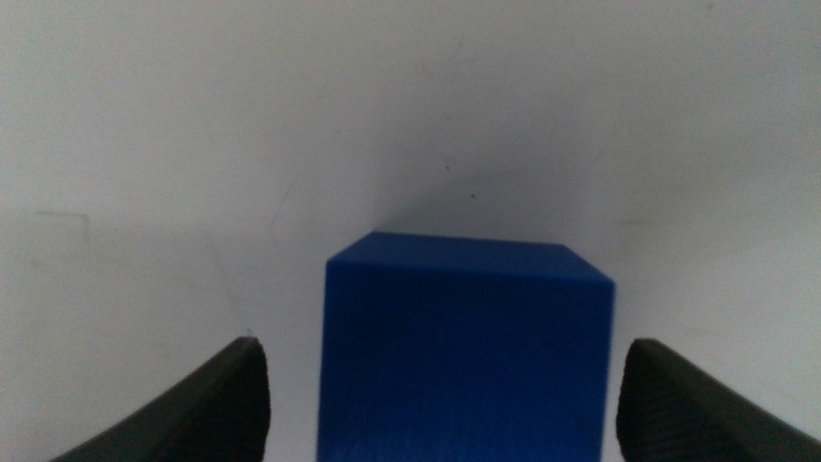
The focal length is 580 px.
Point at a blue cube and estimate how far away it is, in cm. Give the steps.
Location: (466, 335)
Edges: (323, 345), (607, 360)
Apparent span = sqrt((607 - 323)**2 + (360 - 345)**2) = 284 px
True span ~ 5.2 cm
Distance from the camera = focal length * true span / apparent span = 580 * 5.2 / 284 = 10.6 cm
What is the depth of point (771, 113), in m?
0.145
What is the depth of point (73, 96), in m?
0.160
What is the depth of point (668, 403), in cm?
9.7
